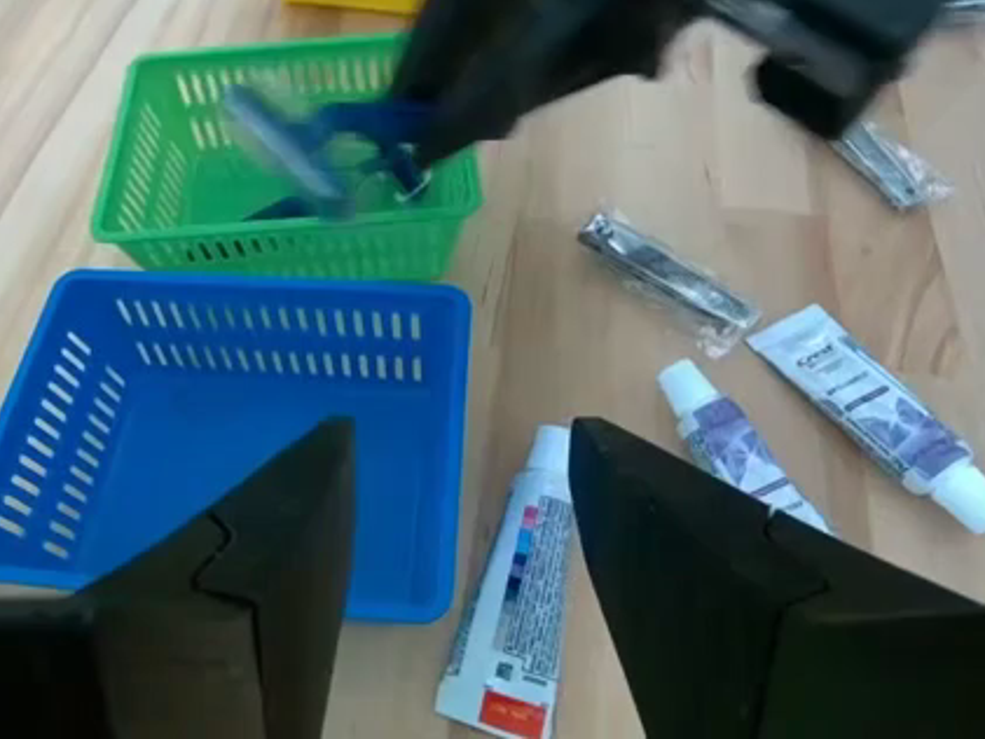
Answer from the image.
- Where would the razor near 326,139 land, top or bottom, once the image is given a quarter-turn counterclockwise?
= bottom
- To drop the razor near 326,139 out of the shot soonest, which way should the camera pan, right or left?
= right
